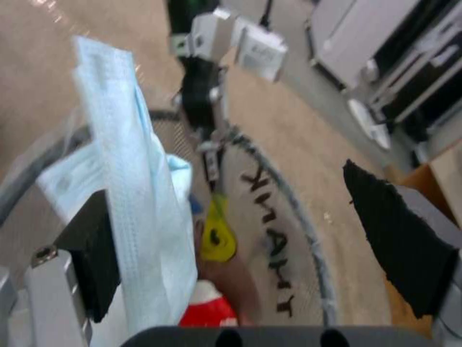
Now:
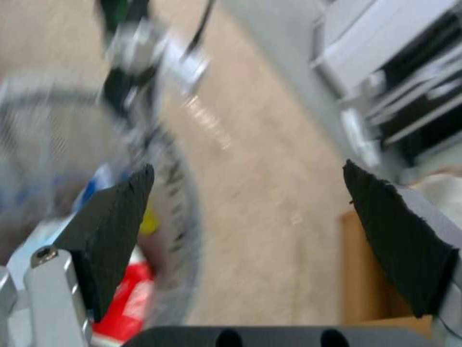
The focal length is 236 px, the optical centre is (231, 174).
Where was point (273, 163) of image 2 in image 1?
[295, 165]
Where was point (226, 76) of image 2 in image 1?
[236, 89]
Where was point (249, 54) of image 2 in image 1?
hidden
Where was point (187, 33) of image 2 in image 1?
hidden
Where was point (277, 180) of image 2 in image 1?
[303, 181]
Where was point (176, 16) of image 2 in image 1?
hidden
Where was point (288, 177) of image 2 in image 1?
[312, 176]
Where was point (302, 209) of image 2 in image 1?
[332, 206]
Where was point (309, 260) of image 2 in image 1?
[349, 257]
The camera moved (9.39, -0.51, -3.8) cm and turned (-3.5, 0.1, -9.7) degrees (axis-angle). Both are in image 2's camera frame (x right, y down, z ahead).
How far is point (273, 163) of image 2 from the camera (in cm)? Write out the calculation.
Match in image 1: (295, 165)
Lens distortion: small
Without the rotation = (295, 165) rotated by (3.5, -0.1, 9.7) degrees = (297, 162)
Parallax in x = 297 - 273 = 24 px
Pixels from centre = 297 - 231 = 66 px
Depth = (focal length * move right - pixels from centre * move ahead) / parallax = (236 * 9.39 - 66 * (-3.8)) / 24 = (2216.04 - (-250.8)) / 24 = 2466.84 / 24 = 102.8 cm
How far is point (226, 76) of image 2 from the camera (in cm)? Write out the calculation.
Match in image 1: (236, 89)
Lens distortion: small, but non-square pixels can throw off triangulation
Depth by eye ~ 105.4 cm
